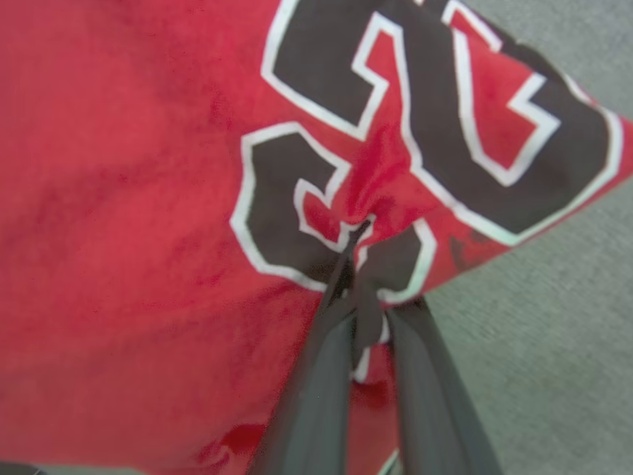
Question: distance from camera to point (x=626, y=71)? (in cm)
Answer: 9.8 cm

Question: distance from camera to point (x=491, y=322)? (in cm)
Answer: 10.4 cm

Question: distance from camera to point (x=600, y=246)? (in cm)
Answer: 10.1 cm

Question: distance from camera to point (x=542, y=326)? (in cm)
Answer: 10.4 cm

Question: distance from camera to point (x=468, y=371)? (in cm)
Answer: 10.7 cm

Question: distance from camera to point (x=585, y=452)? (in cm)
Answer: 11.0 cm

